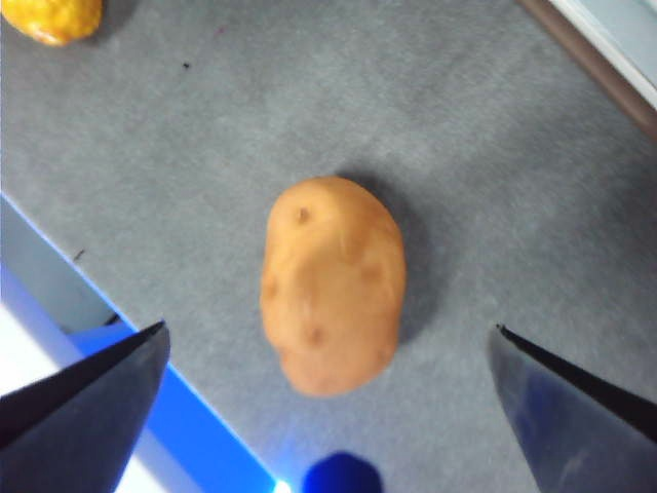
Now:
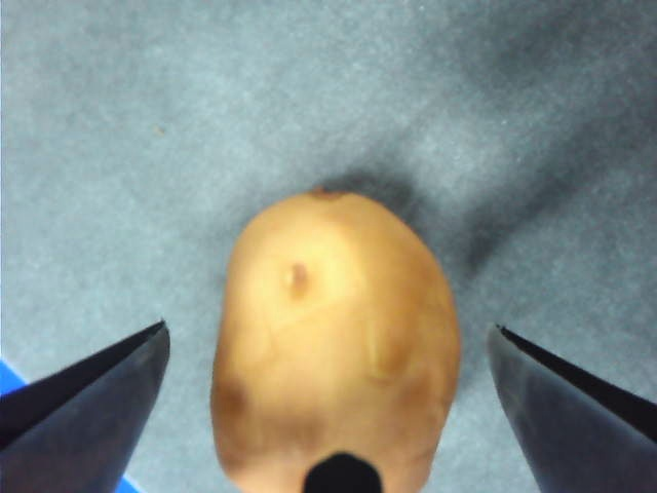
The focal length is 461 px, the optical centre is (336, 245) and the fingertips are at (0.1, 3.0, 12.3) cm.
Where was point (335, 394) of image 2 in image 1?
[324, 270]
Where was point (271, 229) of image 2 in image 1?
[288, 196]
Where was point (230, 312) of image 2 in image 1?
[269, 241]
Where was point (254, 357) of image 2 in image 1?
[281, 260]
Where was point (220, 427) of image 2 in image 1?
[265, 308]
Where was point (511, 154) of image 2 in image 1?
[434, 150]
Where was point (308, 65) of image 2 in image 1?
[306, 115]
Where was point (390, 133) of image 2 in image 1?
[358, 147]
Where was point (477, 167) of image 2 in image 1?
[414, 161]
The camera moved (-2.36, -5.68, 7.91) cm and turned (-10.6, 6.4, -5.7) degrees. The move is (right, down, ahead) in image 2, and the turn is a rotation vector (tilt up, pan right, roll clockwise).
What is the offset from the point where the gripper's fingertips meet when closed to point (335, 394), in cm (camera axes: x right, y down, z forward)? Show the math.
In image 1: (324, 270)
Lens distortion: small
With the camera's turn undone = (324, 270) rotated by (10.6, -6.4, 5.7) degrees = (274, 180)
Disparity in y = 180 - 394 = -214 px
Pixels from centre = 180 - 245 = -65 px
Depth = (focal length · move down - pixels from centre · move ahead) / disparity = (461 · (-5.68) - (-65) · 7.91) / (-214) = (-2618.48 - (-514.15)) / (-214) = -2104.33 / (-214) = 9.8 cm
Right of the camera = (x - centre x) · depth / focal length = (335 - 336) · 9.8 / 461 = 0.0 cm
Down from the camera = (y - centre y) · depth / focal length = (394 - 245) · 9.8 / 461 = 3.2 cm
Offset = (right, down, depth) - fingertips = (0.0, 3.2, 9.8) - (0.1, 3.0, 12.3) = (-0.1, 0.2, -2.5) cm
Would closing now pinch that exact spot? yes
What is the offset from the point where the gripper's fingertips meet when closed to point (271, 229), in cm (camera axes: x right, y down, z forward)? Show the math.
In image 1: (288, 196)
Lens distortion: small
With the camera's turn undone = (288, 196) rotated by (10.6, -6.4, 5.7) degrees = (242, 98)
Disparity in y = 98 - 229 = -131 px
Pixels from centre = 98 - 245 = -147 px
Depth = (focal length · move down - pixels from centre · move ahead) / disparity = (461 · (-5.68) - (-147) · 7.91) / (-131) = (-2618.48 - (-1162.77)) / (-131) = -1455.71 / (-131) = 11.1 cm
Right of the camera = (x - centre x) · depth / focal length = (271 - 336) · 11.1 / 461 = -1.6 cm
Down from the camera = (y - centre y) · depth / focal length = (229 - 245) · 11.1 / 461 = -0.4 cm
Offset = (right, down, depth) - fingertips = (-1.6, -0.4, 11.1) - (0.1, 3.0, 12.3) = (-1.7, -3.4, -1.2) cm
Would closing now pinch that exact spot? no
